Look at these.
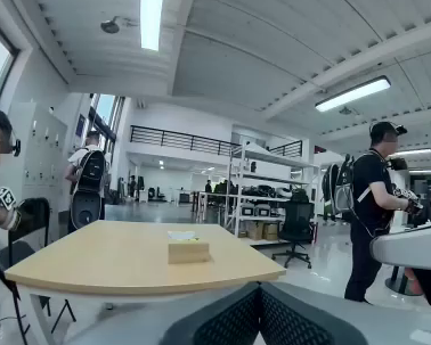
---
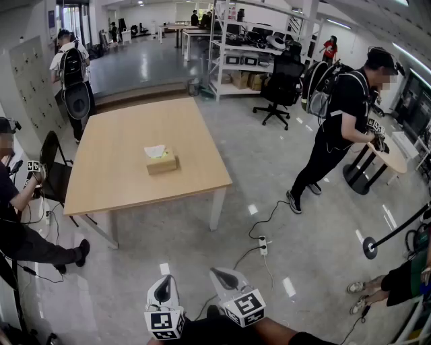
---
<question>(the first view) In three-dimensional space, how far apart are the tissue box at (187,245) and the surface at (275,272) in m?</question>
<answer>0.36 m</answer>
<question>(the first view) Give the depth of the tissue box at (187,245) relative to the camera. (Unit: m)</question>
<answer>0.64 m</answer>
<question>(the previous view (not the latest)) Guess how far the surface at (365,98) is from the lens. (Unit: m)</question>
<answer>2.10 m</answer>
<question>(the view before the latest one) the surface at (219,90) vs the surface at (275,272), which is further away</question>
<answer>the surface at (219,90)</answer>
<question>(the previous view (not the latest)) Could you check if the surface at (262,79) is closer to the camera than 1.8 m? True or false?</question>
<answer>false</answer>
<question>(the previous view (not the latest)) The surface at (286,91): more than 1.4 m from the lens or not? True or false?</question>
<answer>true</answer>
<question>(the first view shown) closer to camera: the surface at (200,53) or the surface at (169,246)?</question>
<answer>the surface at (169,246)</answer>
